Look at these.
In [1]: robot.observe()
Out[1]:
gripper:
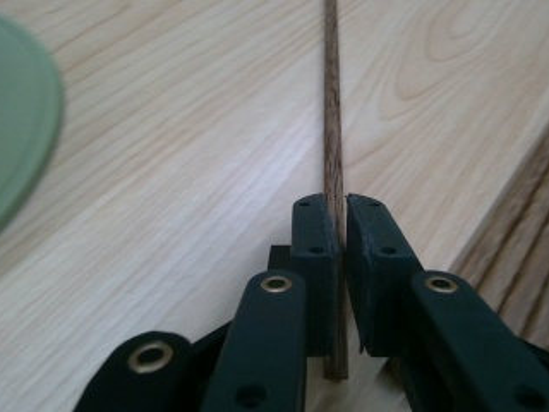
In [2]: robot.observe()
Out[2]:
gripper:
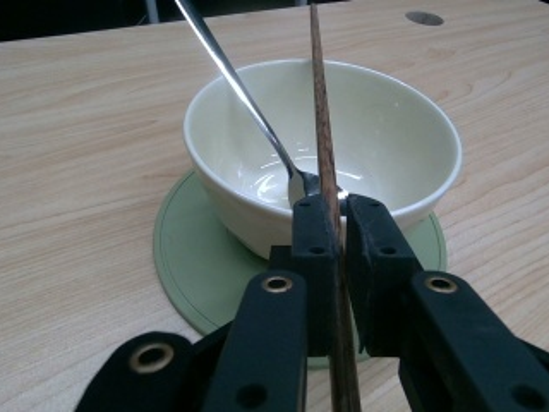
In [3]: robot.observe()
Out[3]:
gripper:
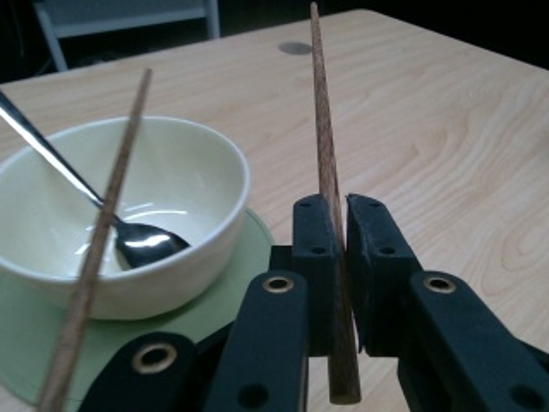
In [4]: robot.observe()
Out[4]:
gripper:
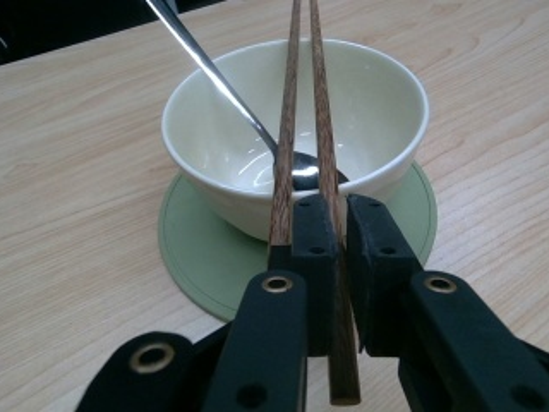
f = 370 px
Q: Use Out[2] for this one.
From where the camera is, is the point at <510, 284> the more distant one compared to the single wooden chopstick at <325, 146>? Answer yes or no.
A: yes
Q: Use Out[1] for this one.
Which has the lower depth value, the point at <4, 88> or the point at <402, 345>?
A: It looks like the point at <402, 345> is nearer.
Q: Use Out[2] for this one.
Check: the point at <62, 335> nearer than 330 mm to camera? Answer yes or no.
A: yes
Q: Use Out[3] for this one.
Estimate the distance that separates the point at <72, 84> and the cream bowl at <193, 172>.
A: That's roughly 261 mm.
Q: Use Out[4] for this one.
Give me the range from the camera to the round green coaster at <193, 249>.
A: I'd say 204 mm.
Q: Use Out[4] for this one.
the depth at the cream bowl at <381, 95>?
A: Roughly 195 mm.
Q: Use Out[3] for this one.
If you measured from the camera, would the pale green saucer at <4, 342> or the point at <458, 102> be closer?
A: The pale green saucer at <4, 342> is nearer.
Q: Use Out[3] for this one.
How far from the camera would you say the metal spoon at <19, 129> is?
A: I'd say 198 mm.
